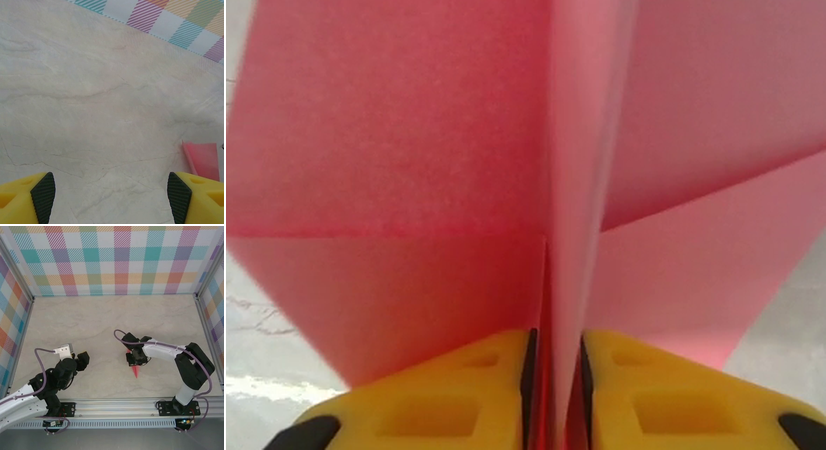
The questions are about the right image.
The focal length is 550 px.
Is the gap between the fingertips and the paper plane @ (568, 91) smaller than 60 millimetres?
yes
